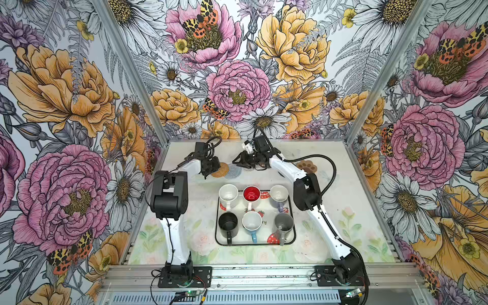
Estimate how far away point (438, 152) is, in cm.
69.3
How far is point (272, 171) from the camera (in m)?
1.105
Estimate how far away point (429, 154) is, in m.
0.727
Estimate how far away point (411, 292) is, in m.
0.728
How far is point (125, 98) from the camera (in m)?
0.896
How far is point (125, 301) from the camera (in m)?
0.705
